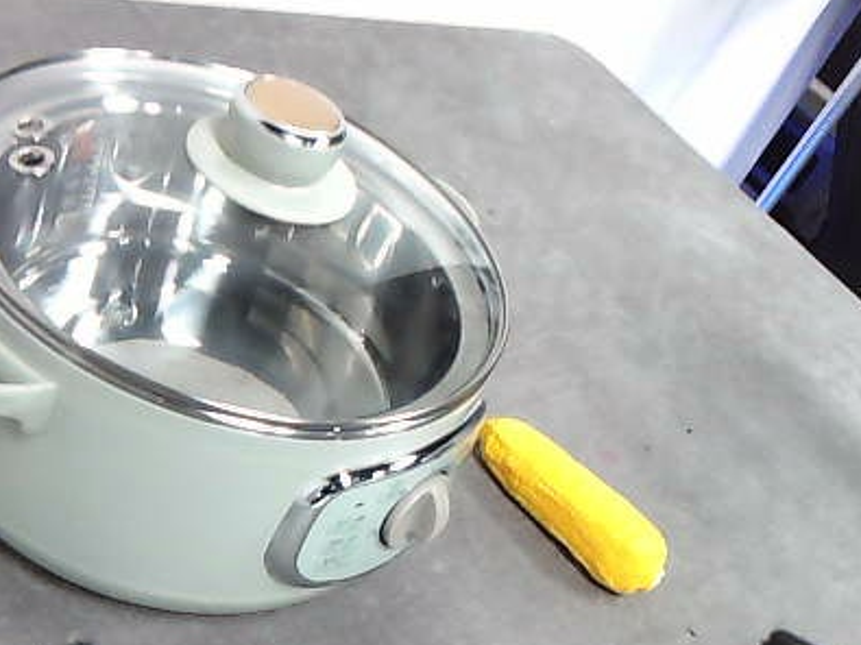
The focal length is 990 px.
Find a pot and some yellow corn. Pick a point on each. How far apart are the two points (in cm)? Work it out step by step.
Pot: at (192, 364), depth ≈ 52.9 cm
Yellow corn: at (620, 545), depth ≈ 54.3 cm
Difference across the image ≈ 25.1 cm
Depth difference = 54.3 − 52.9 = 1.4 cm
Straight-line distance = √(difference across the image² + depth difference²) = √(25.1² + 1.4²) = 25.1 cm
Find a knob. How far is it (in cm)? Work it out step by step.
Position in the image: (417, 521)
Edges: (390, 545), (448, 487)
Apparent span = √((448 − 390)² + (545 − 487)²) = 82 px
Physical span ≈ 3.5 cm
Depth = focal length × physical span ÷ apparent span = 990 × 3.5 ÷ 82 = 42.3 cm
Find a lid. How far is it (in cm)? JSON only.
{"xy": [120, 249], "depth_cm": 48.3}
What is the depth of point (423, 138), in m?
0.840
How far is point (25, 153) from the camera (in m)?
0.411
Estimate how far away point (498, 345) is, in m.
0.444
